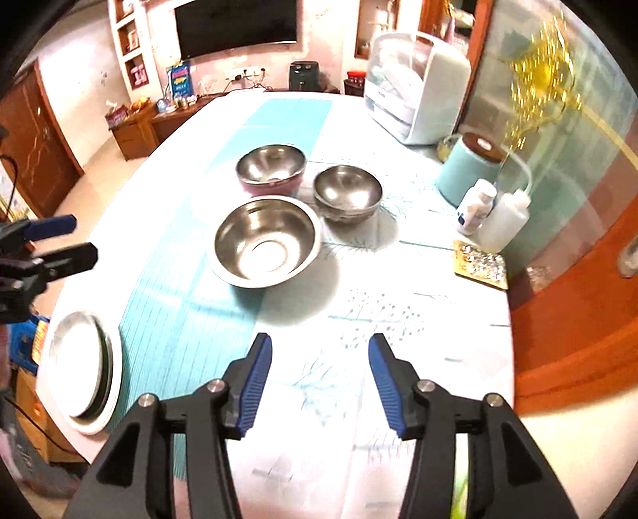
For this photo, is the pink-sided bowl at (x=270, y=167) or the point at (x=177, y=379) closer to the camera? That would be the point at (x=177, y=379).
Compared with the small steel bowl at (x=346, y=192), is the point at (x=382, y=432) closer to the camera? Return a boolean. True
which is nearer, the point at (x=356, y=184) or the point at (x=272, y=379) The point at (x=272, y=379) sits closer.
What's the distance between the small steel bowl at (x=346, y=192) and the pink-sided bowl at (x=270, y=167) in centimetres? approx 14.5 centimeters
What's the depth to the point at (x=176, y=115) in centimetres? It's roughly 153.3 centimeters from the lens.
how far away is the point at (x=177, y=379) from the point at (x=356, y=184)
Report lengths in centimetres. I'd say 39.2 centimeters.
